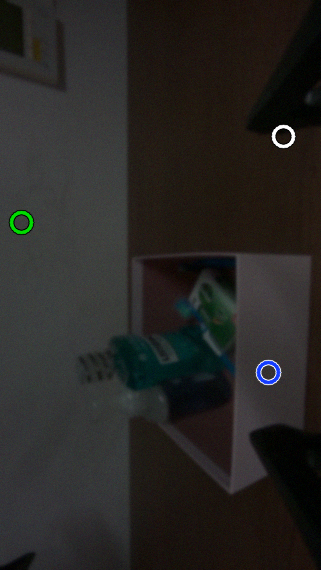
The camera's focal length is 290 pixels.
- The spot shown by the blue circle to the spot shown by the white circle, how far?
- 22.4 cm
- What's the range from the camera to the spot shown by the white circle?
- 28.1 cm
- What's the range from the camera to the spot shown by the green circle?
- 52.0 cm
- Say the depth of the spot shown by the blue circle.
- 23.6 cm
